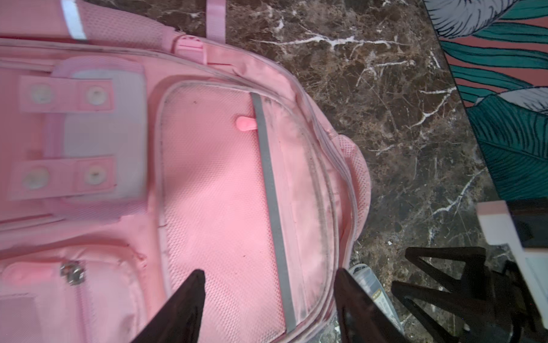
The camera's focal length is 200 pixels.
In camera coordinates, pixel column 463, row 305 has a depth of 7.7 in.
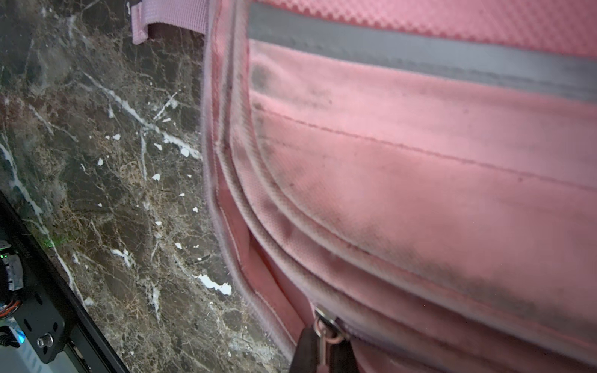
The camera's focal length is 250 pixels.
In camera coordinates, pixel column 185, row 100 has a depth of 7.9 in.
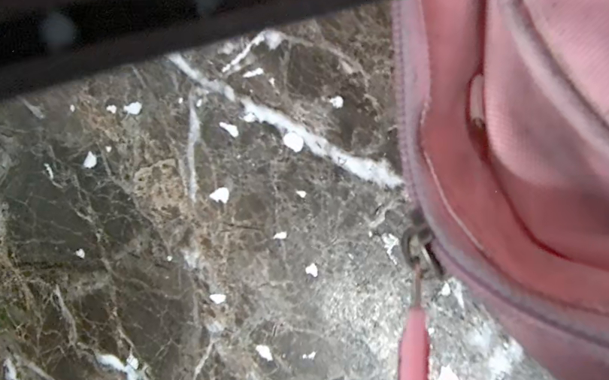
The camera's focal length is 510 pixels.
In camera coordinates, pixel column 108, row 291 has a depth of 9.0 in.
